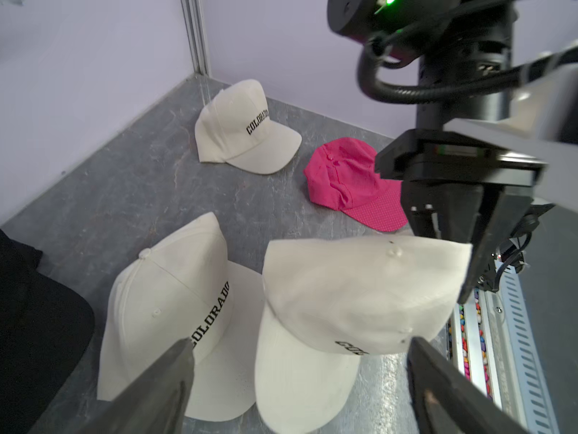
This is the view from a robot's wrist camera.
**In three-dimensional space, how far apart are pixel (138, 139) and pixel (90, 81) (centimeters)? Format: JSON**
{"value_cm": 12.0}

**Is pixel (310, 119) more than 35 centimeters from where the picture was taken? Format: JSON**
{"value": true}

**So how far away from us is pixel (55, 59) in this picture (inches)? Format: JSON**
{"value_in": 16.8}

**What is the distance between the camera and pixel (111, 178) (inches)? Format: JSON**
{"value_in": 18.3}

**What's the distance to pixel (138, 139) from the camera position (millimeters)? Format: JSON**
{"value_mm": 530}

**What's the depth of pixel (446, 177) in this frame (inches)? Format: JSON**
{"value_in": 5.1}

